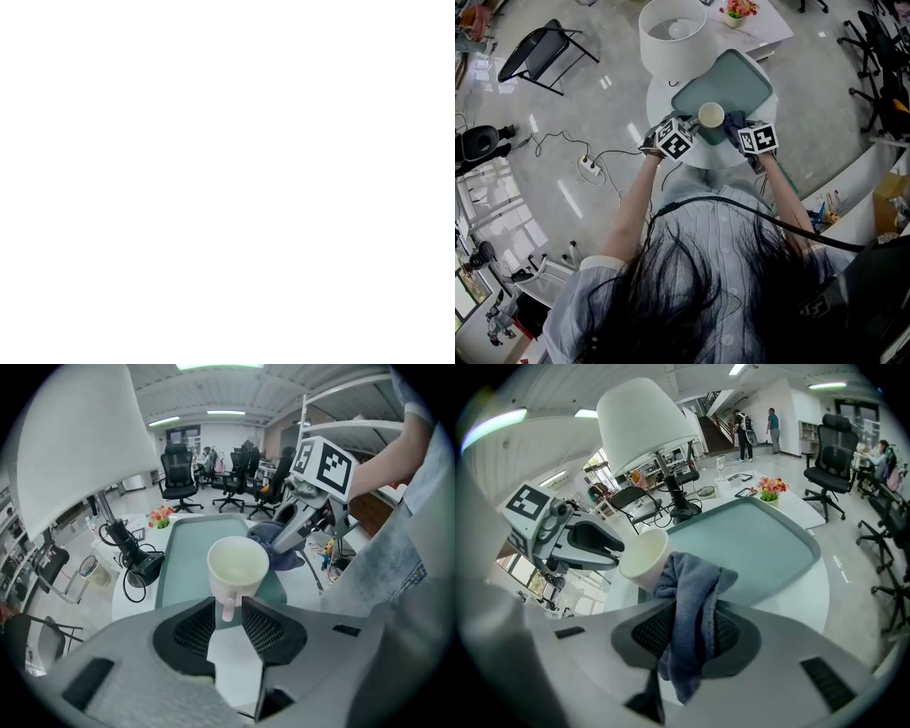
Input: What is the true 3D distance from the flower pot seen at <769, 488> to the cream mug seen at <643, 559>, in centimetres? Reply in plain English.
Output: The straight-line distance between the flower pot seen at <769, 488> and the cream mug seen at <643, 559> is 59.0 cm.
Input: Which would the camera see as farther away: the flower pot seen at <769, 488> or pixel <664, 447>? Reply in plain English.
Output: When the flower pot seen at <769, 488> and pixel <664, 447> are compared by camera distance, the farther is the flower pot seen at <769, 488>.
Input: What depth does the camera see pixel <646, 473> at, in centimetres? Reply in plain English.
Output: Relative to the camera, pixel <646, 473> sits at a depth of 307.4 cm.
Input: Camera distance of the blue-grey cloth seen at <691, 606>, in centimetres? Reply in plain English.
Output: In camera coordinates, the blue-grey cloth seen at <691, 606> has a depth of 7.8 cm.
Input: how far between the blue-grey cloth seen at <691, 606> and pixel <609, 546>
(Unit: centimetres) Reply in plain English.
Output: distance from the blue-grey cloth seen at <691, 606> to pixel <609, 546> is roughly 16.9 cm
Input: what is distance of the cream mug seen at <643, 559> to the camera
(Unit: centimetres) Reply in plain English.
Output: Along the camera's viewing axis, the cream mug seen at <643, 559> is 14.7 cm out.
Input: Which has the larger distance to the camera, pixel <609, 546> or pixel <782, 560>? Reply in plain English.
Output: Of pixel <609, 546> and pixel <782, 560>, the one with the larger depth is pixel <609, 546>.
